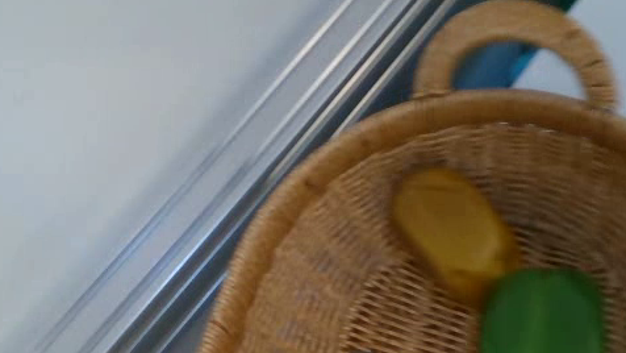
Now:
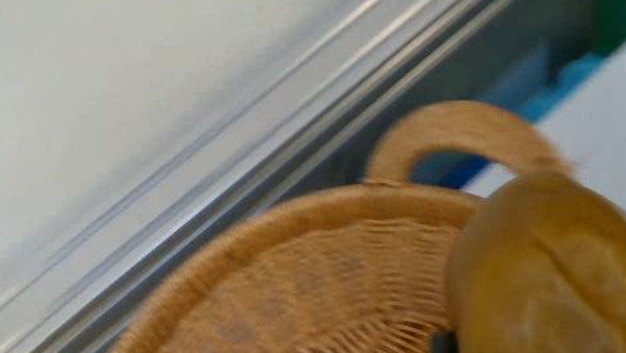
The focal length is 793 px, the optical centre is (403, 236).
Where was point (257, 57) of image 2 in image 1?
[272, 50]
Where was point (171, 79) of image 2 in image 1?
[204, 76]
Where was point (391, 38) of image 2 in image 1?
[388, 12]
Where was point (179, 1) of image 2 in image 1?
[204, 1]
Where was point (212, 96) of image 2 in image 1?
[239, 91]
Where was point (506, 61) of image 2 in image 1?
hidden
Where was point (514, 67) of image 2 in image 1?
hidden
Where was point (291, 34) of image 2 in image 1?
[298, 26]
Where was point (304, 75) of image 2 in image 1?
[318, 58]
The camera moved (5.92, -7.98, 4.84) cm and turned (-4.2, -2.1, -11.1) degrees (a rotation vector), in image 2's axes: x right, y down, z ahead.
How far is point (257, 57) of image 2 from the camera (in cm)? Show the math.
Same point in image 1: (272, 50)
Lens distortion: small
Without the rotation = (272, 50) rotated by (4.2, 2.1, 11.1) degrees = (344, -31)
Disparity in y = -31 - 57 = -88 px
Pixels from centre = -31 - 236 = -267 px
Depth = (focal length * move down - pixels from centre * move ahead) / disparity = (793 * (-7.98) - (-267) * 4.84) / (-88) = (-6328.14 - (-1292.28)) / (-88) = -5035.86 / (-88) = 57.2 cm
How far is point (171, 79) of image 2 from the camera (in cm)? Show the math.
Same point in image 1: (204, 76)
Lens distortion: small
Without the rotation = (204, 76) rotated by (4.2, 2.1, 11.1) degrees = (271, -17)
Disparity in x = 271 - 171 = 100 px
Pixels from centre = 271 - 403 = -132 px
Depth = (focal length * move right - pixels from centre * move ahead) / disparity = (793 * 5.92 - (-132) * 4.84) / 100 = (4694.56 - (-638.88)) / 100 = 5333.44 / 100 = 53.3 cm
